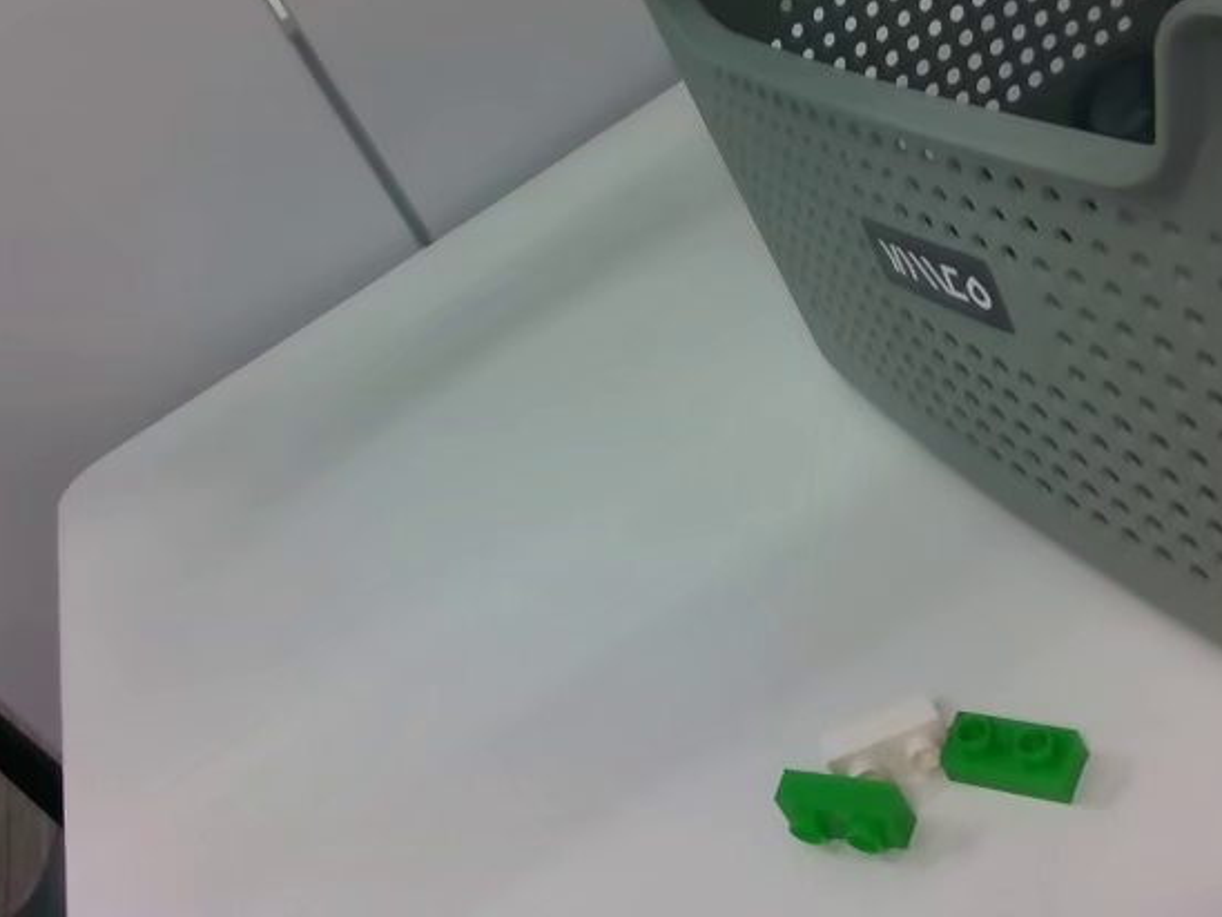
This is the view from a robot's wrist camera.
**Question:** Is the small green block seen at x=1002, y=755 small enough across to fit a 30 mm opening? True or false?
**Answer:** true

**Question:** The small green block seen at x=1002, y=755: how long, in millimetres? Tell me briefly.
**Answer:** I'd say 33 mm.

